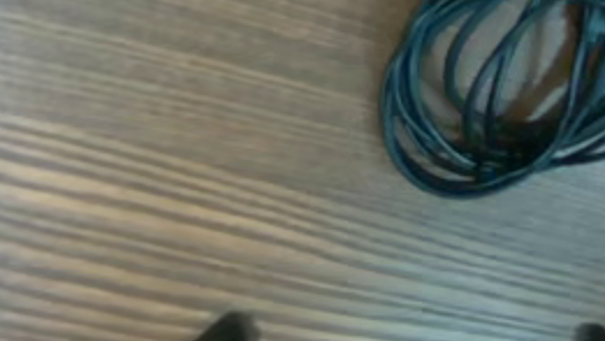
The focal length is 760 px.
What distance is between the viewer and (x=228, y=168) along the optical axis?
0.271 meters

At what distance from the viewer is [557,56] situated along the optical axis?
0.906 feet

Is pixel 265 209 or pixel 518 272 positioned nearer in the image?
pixel 265 209

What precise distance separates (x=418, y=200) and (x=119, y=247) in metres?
0.108

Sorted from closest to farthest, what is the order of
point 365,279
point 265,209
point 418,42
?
point 418,42 → point 265,209 → point 365,279

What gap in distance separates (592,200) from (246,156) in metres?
0.147

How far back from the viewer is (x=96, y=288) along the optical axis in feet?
0.921

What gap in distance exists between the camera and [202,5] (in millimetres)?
246

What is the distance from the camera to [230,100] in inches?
10.27

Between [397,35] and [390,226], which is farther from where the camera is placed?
[390,226]

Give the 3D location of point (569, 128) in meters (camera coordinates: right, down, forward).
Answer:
(0.101, -0.015, 0.273)

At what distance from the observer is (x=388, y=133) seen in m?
0.269

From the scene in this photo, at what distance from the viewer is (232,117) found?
26.3 centimetres

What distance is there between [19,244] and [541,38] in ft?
0.641

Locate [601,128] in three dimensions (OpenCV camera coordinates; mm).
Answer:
(115, -16, 277)

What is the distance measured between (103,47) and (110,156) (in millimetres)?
37

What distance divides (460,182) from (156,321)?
121 millimetres

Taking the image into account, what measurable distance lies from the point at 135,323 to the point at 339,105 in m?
0.107

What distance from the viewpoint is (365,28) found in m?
0.259

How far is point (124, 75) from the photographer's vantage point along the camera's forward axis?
251 mm

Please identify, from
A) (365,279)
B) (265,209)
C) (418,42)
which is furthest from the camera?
(365,279)

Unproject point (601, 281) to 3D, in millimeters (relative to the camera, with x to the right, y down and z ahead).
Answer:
(133, 50, 326)
